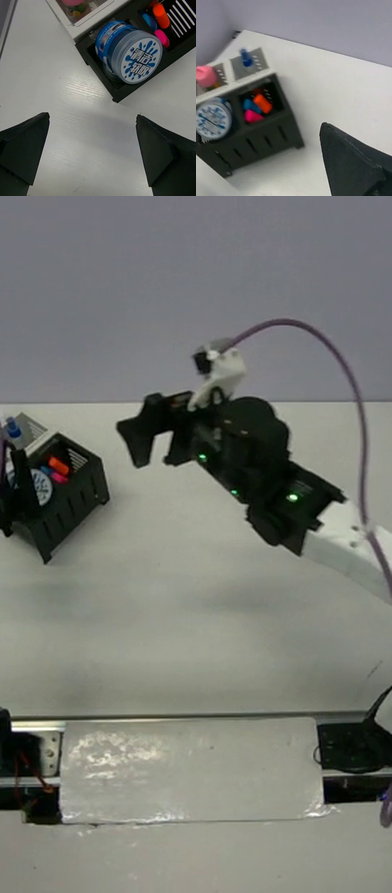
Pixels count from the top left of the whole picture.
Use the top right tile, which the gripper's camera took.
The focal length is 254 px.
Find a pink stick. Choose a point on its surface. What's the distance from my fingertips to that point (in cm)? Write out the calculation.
Where the fingertips would meet: at (246, 129), depth ~ 14.9 cm
Pink stick: at (204, 75), depth ~ 53.2 cm
Ahead = object depth - fingertip depth = 53.2 - 14.9 = 38.3 cm
Right of the fingertips ~ -10.3 cm
Down from the fingertips ~ -6.5 cm
Total distance = sqrt(ahead**2 + right**2 + down**2) = sqrt(38.3**2 + (-10.3)**2 + (-6.5)**2) = 40.2 cm
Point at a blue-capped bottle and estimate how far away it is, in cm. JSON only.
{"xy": [248, 58], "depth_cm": 54.6}
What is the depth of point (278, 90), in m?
0.475
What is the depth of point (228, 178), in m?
0.541
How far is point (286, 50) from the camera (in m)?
0.724
